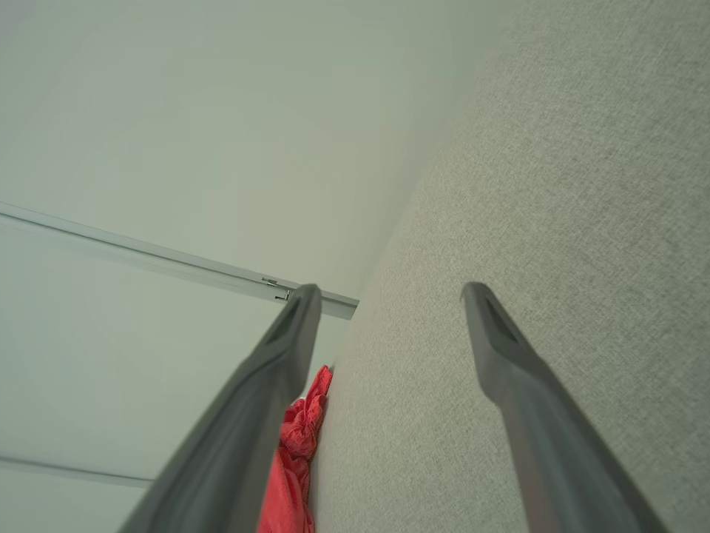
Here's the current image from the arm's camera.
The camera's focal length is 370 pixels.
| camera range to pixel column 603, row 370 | 14 centimetres |
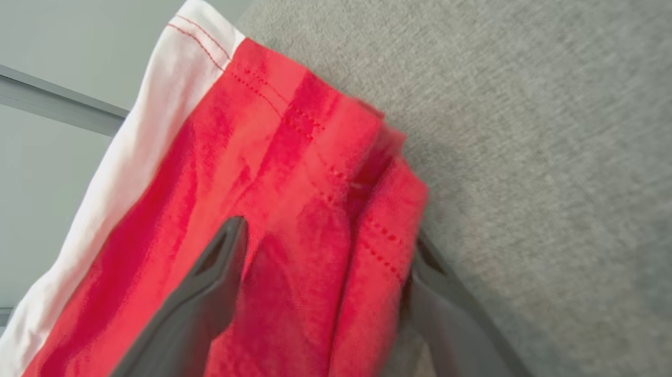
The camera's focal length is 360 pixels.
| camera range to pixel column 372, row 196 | 10 centimetres |
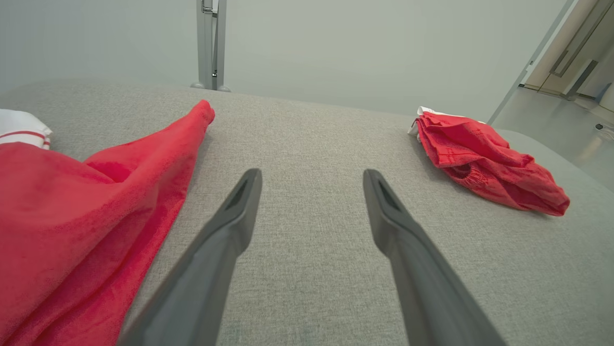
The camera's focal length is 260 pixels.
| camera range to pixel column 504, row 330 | 19 centimetres |
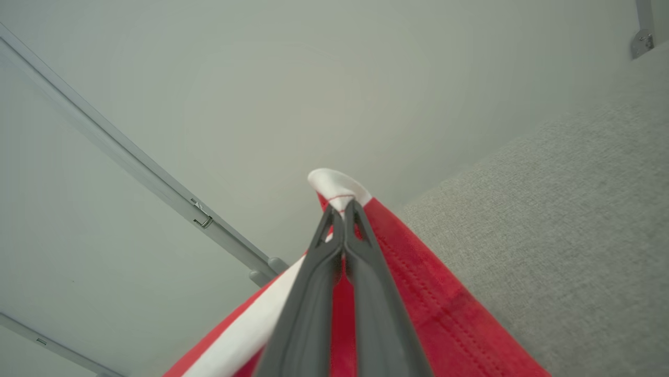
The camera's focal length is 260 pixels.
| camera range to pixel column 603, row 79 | 46 centimetres |
